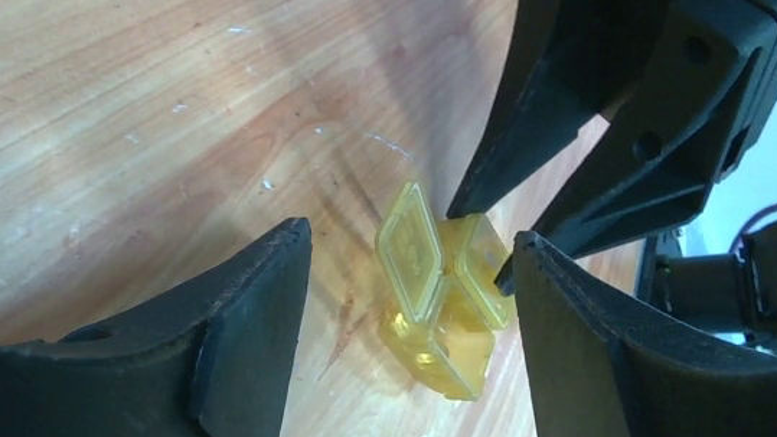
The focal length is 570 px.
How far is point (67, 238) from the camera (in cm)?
11.7
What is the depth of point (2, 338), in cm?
10.5
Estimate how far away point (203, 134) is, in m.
0.149
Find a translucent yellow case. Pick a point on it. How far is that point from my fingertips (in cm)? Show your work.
Where the fingertips would meet: at (409, 237), depth: about 14.9 cm
Translucent yellow case: at (440, 266), depth: about 19.3 cm
Forward = object depth - fingertip depth = 19.3 - 14.9 = 4.4 cm
Right of the fingertips: about 1.0 cm
Down from the fingertips: about 1.5 cm
Straight-line distance = sqrt(forward^2 + right^2 + down^2) = sqrt(4.4^2 + 1.0^2 + 1.5^2) = 4.8 cm
